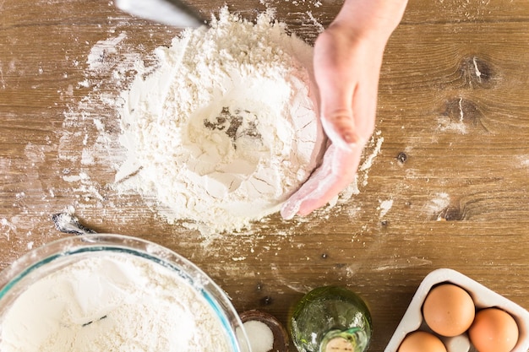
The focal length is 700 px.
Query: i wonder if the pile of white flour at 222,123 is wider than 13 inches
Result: no
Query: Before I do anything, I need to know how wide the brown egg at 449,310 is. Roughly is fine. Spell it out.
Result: two inches
